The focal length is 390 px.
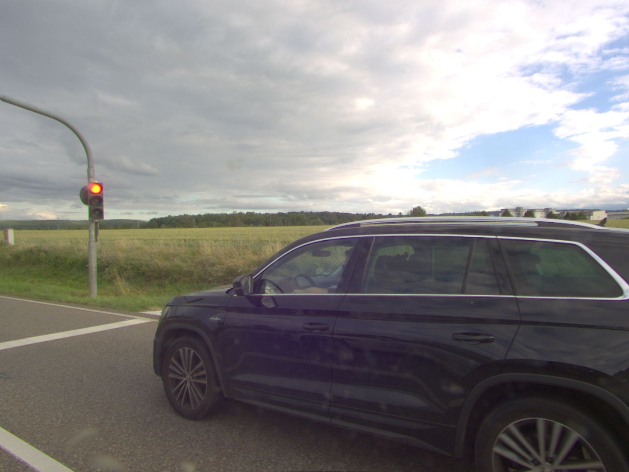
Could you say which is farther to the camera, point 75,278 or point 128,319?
point 75,278

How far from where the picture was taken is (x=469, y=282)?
234 cm

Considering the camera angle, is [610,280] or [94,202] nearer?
[610,280]

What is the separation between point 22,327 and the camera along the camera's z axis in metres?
7.37

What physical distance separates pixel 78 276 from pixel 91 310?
10515 mm

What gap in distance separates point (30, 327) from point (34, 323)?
411mm

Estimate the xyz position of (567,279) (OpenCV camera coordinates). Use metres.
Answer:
(1.32, 0.22, 1.96)

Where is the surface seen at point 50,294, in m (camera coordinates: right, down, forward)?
(-7.88, 1.69, 11.83)

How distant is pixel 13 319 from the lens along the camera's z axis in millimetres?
8248

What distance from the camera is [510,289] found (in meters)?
2.05

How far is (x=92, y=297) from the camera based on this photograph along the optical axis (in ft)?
35.6

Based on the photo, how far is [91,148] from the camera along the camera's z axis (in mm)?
12400

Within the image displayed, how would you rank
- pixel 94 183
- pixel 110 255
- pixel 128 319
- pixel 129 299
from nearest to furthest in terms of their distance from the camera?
pixel 128 319 < pixel 129 299 < pixel 94 183 < pixel 110 255

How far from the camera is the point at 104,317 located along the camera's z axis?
834 centimetres

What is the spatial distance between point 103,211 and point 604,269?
43.3 feet

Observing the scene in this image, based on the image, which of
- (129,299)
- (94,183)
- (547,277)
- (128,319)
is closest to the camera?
(547,277)

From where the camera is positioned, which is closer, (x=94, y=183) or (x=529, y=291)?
(x=529, y=291)

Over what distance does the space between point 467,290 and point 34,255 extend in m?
26.2

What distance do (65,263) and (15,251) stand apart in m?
7.05

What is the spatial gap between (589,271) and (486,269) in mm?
579

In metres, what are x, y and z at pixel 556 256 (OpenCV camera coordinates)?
(1.35, 0.11, 2.09)

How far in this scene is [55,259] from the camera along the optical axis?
69.7 ft

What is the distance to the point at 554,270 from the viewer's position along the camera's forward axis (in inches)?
79.5
